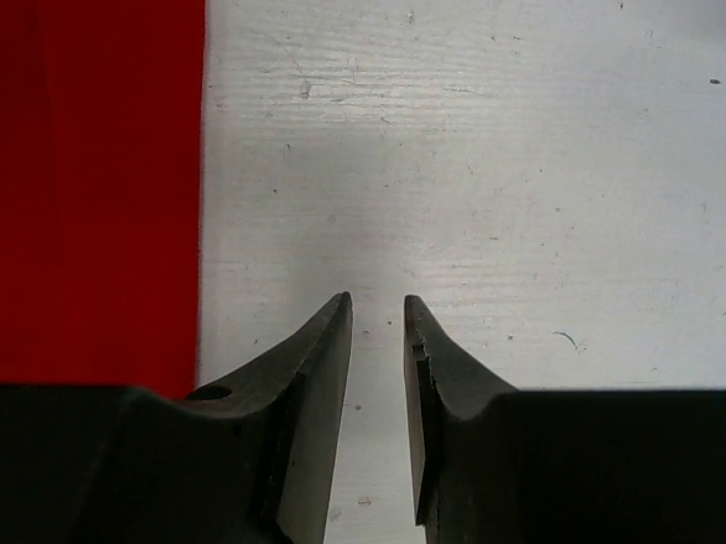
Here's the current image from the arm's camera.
Question: Sideways distance, fingertips to the red cloth @ (103, 24)? Tell me briefly.
Answer: Maybe 9.4cm left.

Question: Along the gripper's pointing direction, would the red cloth @ (103, 24) lie beyond a 20cm advance?
Answer: nope

